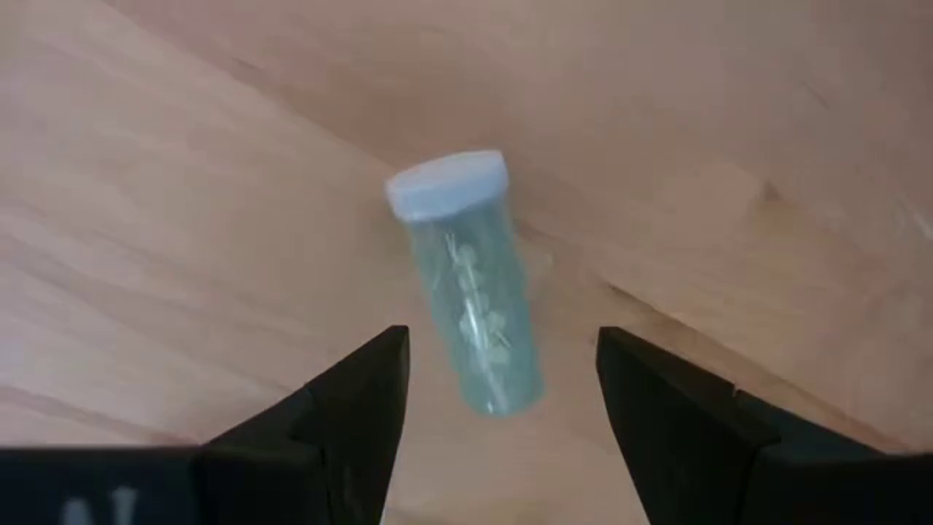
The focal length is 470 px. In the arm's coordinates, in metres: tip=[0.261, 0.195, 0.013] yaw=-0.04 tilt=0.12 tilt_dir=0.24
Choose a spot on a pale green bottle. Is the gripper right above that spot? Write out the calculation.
Pale green bottle: at (474, 292)
Where the gripper would land: (495, 313)
Gap right in the picture: about -0.006 m
Gap up in the picture: about 0.006 m
Picture right, in the arm's axes = (cos(yaw), sin(yaw)) = (cos(-0.04), sin(-0.04)) = (0.999, -0.040)
Picture up, in the arm's axes = (-sin(yaw), cos(yaw)) = (0.040, 0.999)
Move = gap right * picture right + gap up * picture up = -0.006 * (0.999, -0.040) + 0.006 * (0.040, 0.999) = (-0.006, 0.006) m
New position = tip + move = (0.261, 0.195) + (-0.006, 0.006) = (0.255, 0.201) m
Distance to move = sqrt((-0.006)^2 + 0.006^2) = 0.008 m
Lined up (within 0.02 m)? 0.008 < 0.02, so yes
